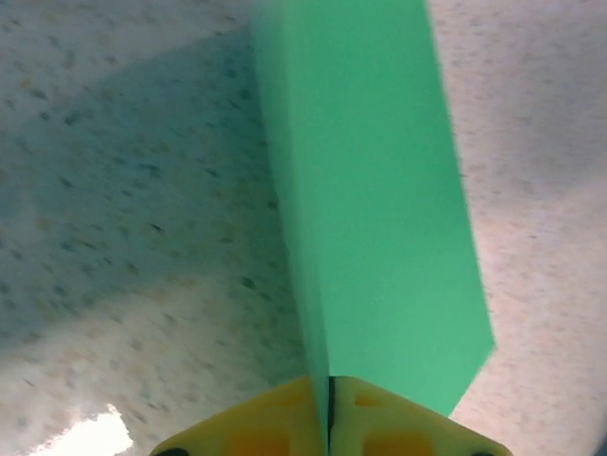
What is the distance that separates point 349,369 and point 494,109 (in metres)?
0.15

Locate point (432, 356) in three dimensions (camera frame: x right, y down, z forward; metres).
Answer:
(0.061, 0.061, 0.210)

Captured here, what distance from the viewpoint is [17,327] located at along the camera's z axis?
4.19 inches

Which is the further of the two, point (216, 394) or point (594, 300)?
point (594, 300)

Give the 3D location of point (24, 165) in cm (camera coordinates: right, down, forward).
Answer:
(-6.4, -1.4, 10.5)

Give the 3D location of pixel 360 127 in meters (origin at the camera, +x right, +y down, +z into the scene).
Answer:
(0.022, -0.038, 0.168)

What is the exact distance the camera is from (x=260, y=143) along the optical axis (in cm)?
14.2

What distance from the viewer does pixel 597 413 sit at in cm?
36.5

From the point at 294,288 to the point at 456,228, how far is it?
98 millimetres

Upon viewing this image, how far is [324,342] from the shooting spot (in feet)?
0.55

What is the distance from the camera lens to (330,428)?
67 mm

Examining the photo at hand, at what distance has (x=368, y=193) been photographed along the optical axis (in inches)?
6.86

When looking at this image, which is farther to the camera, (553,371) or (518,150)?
(553,371)

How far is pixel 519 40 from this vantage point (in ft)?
0.76

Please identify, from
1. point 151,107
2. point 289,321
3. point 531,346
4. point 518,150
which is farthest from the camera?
point 531,346

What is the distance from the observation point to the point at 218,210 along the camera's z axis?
0.14 m

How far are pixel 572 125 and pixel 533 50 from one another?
0.07 metres

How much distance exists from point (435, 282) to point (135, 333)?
0.14 m

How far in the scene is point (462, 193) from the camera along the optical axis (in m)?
0.21

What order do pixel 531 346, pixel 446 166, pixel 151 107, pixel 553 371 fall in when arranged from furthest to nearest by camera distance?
pixel 553 371, pixel 531 346, pixel 446 166, pixel 151 107

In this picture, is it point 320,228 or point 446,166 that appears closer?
point 320,228

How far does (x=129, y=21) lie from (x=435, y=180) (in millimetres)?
136

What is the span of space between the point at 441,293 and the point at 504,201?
0.07 m
